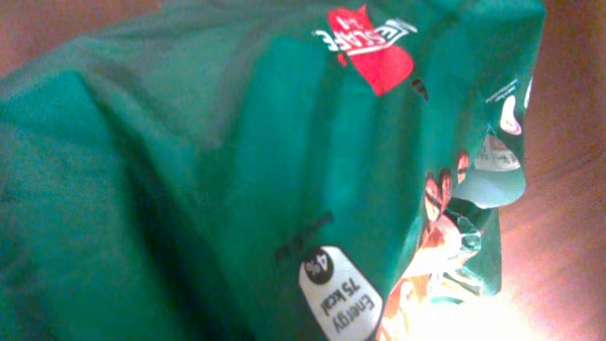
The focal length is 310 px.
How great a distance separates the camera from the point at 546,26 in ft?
0.987

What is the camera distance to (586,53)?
0.318 metres

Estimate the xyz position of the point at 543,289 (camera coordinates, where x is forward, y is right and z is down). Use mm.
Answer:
(350, 281, 138)

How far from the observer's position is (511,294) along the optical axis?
13.34 inches

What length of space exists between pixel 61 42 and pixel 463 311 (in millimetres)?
425

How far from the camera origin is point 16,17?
0.630 feet

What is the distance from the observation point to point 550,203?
1.098ft

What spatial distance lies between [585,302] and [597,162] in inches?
6.79

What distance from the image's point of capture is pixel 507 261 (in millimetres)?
331

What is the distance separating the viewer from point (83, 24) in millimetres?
201

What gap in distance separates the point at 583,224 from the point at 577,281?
71 millimetres

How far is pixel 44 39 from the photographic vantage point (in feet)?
0.647

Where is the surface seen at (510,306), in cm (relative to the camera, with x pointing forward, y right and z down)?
(34.1, 23.6, 15.4)

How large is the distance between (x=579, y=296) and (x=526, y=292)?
83 mm

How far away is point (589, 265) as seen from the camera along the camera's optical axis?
1.193 ft

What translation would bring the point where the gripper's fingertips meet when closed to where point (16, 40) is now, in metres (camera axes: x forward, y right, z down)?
(0.099, -0.180, -0.117)

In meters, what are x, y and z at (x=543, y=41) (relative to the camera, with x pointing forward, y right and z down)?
(0.302, 0.241, -0.127)

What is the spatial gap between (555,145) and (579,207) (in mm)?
86

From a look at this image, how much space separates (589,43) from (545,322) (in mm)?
314
